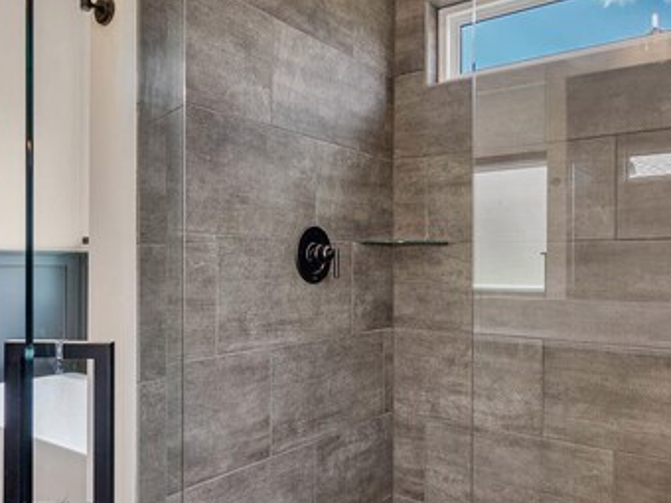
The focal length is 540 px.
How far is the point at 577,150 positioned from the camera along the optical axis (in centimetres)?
168

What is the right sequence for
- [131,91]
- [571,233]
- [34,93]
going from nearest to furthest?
[34,93]
[131,91]
[571,233]

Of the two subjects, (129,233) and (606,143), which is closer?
(129,233)

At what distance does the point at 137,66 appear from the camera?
105 cm

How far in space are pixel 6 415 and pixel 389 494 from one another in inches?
62.4

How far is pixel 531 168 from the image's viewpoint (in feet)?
5.72

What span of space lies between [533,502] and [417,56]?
154cm

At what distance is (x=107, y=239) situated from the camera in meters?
1.10

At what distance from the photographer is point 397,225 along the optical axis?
1.98m

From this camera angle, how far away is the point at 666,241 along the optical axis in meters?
1.55

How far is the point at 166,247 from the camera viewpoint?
1125mm

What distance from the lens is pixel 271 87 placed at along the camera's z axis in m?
1.50

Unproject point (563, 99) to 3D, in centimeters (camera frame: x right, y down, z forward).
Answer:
(69, -46, 171)

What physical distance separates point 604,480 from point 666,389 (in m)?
0.32

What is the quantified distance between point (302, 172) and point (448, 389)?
89cm

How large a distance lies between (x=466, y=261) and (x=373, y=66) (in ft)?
2.44

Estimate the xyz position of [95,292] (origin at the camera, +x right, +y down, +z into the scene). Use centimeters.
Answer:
(-49, 9, 108)

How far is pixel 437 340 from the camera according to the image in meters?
1.88

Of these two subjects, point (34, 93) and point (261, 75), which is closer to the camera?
point (34, 93)

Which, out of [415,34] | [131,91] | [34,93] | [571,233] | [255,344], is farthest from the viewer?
[415,34]

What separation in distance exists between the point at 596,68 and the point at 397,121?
0.65 metres

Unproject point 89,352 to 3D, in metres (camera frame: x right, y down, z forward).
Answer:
(-0.33, 0.13, 0.70)
